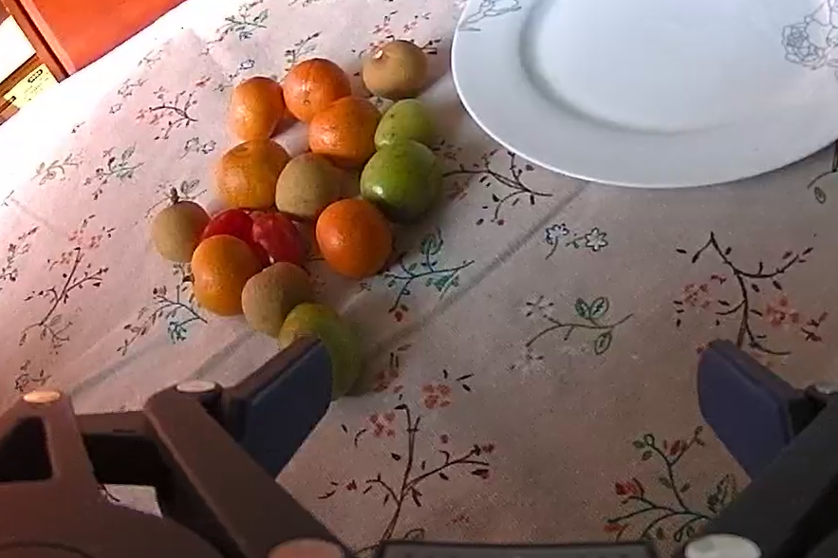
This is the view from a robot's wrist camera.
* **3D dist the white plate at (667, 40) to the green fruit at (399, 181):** 0.135 meters
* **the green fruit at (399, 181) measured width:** 0.030 meters
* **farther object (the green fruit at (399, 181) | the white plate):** the white plate
